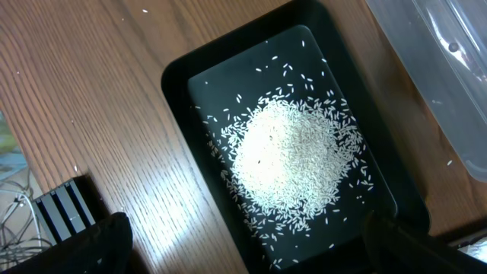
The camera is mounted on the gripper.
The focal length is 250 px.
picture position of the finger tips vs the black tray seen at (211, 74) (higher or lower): lower
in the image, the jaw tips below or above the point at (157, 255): above
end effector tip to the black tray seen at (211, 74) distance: 22 centimeters
